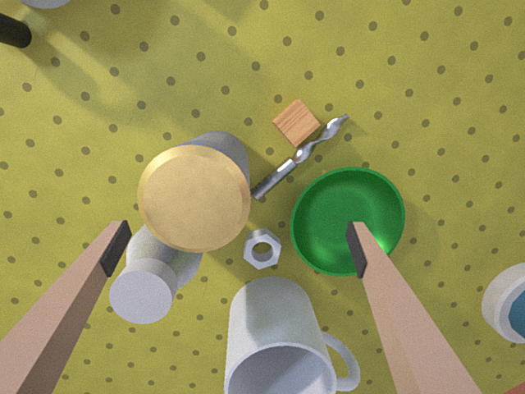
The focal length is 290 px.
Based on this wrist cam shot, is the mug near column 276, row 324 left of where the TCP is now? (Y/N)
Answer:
N
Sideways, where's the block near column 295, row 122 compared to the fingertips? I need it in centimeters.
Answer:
right by 3.7 centimeters
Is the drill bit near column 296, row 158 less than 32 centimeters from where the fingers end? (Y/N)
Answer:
Y
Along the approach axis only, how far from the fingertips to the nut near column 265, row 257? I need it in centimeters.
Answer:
roughly 9.7 centimeters
